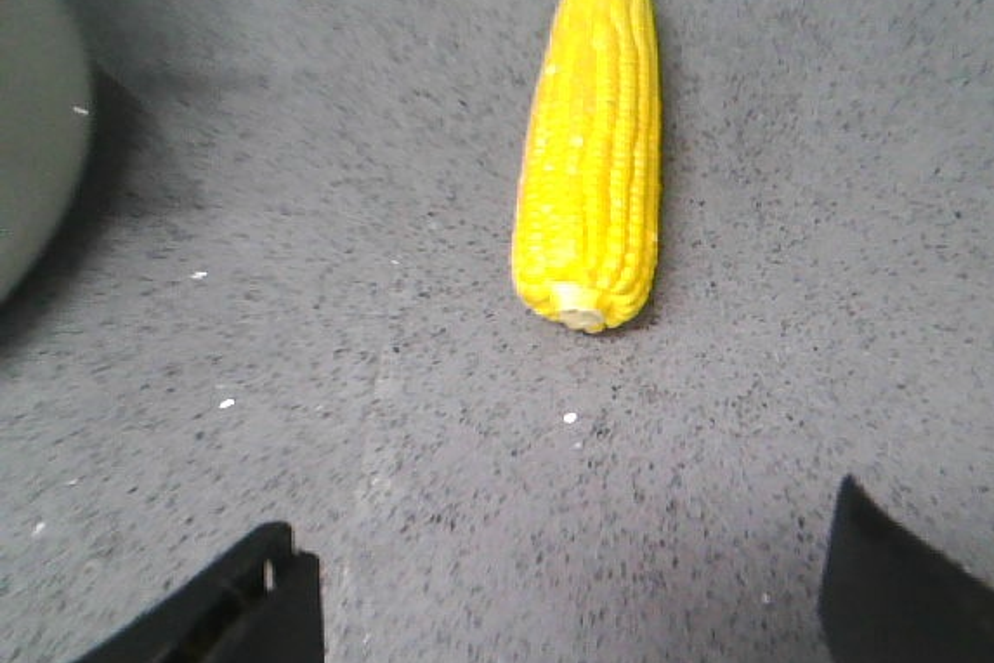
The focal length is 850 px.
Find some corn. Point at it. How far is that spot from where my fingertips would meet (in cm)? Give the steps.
Where the fingertips would meet: at (571, 578), depth ≈ 11.7 cm
Corn: at (590, 146), depth ≈ 30.0 cm
Forward = object depth - fingertip depth = 30.0 - 11.7 = 18.3 cm
Right of the fingertips ≈ 1.1 cm
Down from the fingertips ≈ -10.1 cm
Distance = sqrt(forward^2 + right^2 + down^2) = sqrt(18.3^2 + 1.1^2 + (-10.1)^2) = 20.9 cm
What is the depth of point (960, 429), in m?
0.29
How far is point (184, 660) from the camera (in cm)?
8.1
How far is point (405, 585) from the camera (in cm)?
28.6
